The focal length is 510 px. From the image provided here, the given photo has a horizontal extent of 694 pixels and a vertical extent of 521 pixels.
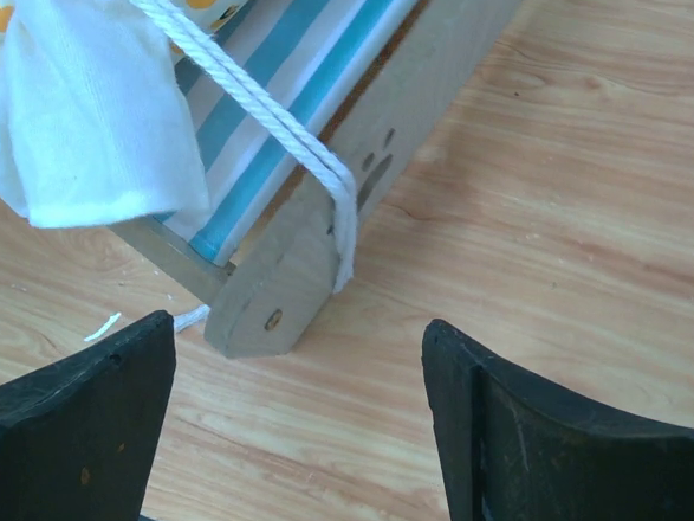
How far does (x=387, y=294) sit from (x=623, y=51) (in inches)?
9.09

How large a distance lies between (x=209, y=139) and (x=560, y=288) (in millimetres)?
236

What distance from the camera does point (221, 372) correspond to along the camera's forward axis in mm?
345

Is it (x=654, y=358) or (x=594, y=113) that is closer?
(x=654, y=358)

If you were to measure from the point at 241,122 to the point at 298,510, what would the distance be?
245 mm

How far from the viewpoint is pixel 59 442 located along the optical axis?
0.081 m

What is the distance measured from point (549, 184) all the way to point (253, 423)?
25.5 cm

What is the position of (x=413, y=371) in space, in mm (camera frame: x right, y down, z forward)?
(43, 72, 335)

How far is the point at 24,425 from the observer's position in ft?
0.235

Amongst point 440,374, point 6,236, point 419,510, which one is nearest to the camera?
point 440,374

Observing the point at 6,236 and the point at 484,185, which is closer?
the point at 484,185

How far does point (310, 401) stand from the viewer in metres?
0.337

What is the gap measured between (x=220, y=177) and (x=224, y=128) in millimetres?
27

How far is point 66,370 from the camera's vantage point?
9.7 cm

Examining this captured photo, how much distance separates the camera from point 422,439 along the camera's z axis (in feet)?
1.075

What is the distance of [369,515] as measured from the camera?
0.323 metres

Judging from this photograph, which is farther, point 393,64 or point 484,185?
point 484,185

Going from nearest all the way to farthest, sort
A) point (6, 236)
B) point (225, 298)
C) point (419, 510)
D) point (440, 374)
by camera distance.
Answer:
point (440, 374)
point (225, 298)
point (419, 510)
point (6, 236)

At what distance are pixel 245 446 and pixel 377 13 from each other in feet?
0.908

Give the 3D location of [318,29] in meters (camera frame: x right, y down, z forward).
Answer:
(-0.015, -0.123, 0.270)

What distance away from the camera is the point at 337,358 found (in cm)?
34.0

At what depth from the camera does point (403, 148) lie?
0.275 meters

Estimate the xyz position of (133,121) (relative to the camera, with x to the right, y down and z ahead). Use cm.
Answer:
(-7.8, -5.0, 17.9)
